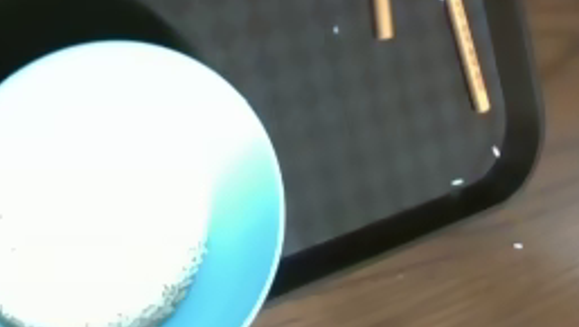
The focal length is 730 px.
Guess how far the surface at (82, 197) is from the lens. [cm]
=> 27.0 cm
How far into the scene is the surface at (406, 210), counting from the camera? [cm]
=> 36.2 cm
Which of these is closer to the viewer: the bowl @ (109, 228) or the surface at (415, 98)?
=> the bowl @ (109, 228)
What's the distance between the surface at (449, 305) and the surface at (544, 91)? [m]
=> 0.134 m
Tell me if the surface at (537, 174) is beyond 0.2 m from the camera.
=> yes
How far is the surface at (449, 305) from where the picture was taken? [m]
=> 0.381 m
